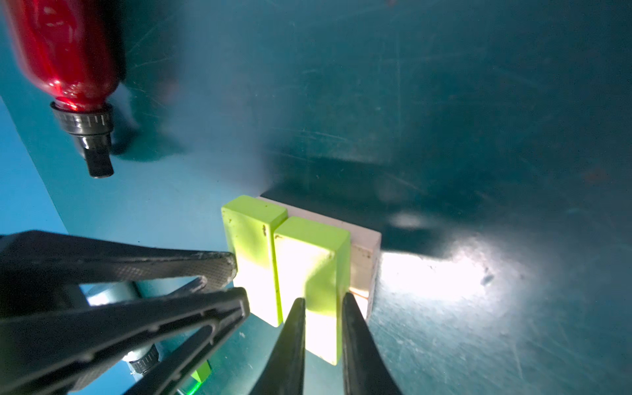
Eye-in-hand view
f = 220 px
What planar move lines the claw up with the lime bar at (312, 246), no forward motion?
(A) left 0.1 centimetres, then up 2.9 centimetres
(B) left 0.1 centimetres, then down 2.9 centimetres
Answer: A
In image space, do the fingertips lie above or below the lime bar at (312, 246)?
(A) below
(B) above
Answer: A
